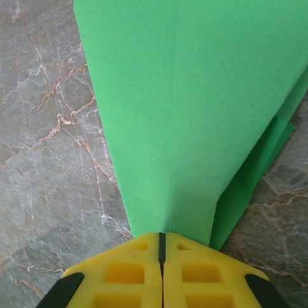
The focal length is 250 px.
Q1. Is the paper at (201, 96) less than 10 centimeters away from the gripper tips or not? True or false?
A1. true

